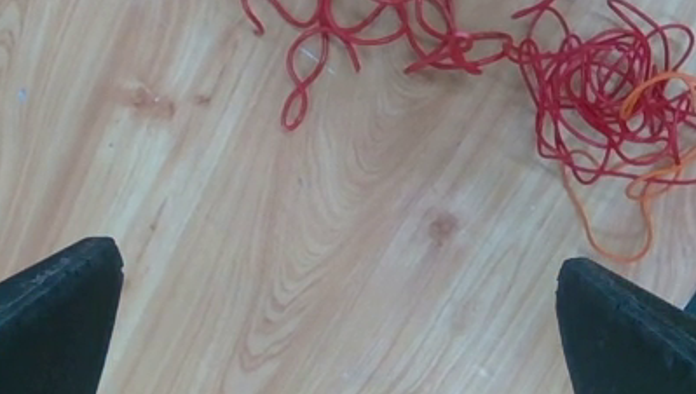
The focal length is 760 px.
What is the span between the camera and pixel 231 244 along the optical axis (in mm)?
404

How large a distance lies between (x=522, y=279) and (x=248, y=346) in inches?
5.90

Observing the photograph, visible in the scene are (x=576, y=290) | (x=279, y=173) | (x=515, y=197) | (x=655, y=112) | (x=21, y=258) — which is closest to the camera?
(x=576, y=290)

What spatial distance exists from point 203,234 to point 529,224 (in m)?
0.171

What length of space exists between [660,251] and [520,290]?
2.63 inches

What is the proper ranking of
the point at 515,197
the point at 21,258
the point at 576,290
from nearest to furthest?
the point at 576,290 < the point at 515,197 < the point at 21,258

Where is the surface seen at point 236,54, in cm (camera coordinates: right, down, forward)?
(-5.8, -7.4, 38.8)

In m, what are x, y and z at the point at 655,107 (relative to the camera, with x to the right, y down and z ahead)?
(0.140, -0.041, 0.343)

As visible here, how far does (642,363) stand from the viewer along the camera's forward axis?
0.348 feet

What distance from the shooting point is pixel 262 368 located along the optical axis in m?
0.410

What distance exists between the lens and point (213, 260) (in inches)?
16.06

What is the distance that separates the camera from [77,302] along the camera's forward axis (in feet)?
0.417

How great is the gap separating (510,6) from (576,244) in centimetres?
11.8

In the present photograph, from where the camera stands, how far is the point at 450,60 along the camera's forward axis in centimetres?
36.3

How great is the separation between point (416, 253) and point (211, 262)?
111 mm

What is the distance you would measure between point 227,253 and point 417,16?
15.9 cm

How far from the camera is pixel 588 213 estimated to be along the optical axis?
358 mm

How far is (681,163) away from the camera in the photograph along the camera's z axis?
0.345 meters

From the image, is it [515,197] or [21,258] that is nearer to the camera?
[515,197]

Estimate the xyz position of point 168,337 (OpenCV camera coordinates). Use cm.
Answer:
(-10.0, 7.8, 42.1)

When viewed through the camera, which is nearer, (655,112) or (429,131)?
(655,112)

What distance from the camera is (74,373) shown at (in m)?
0.126

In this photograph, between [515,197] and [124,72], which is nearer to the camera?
[515,197]
